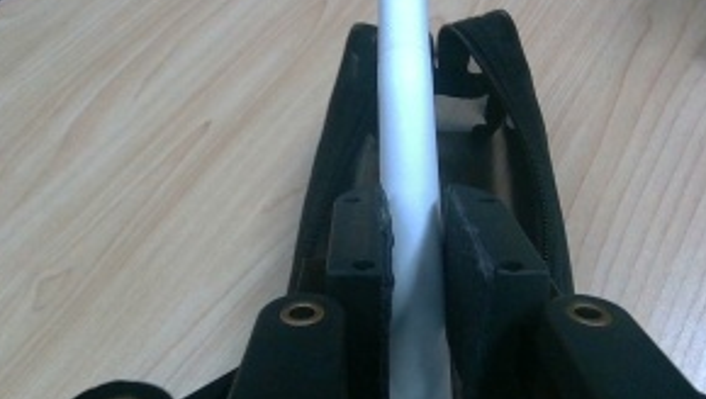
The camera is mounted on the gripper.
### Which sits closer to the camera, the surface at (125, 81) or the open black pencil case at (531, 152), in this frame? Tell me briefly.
Looks like the open black pencil case at (531, 152).

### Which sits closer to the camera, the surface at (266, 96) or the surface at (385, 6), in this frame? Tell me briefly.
Looks like the surface at (385, 6).

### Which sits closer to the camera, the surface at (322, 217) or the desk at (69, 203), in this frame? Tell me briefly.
Looks like the surface at (322, 217).

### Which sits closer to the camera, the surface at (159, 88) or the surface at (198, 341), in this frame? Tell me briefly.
Looks like the surface at (198, 341).

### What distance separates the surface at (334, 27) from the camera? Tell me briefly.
284 mm from the camera.

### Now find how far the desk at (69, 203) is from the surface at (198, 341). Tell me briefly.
Just about 99 mm.

